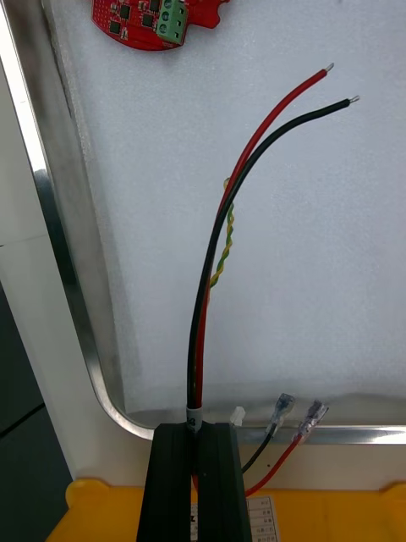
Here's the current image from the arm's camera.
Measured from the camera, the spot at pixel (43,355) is 259 mm away.
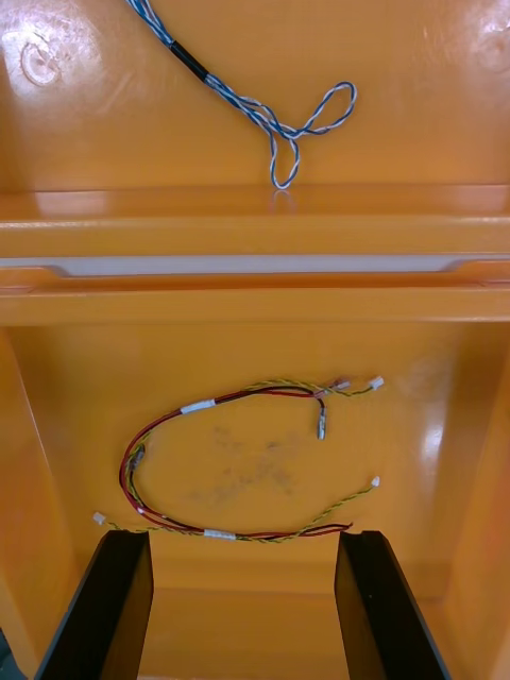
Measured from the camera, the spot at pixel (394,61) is 183 mm away.
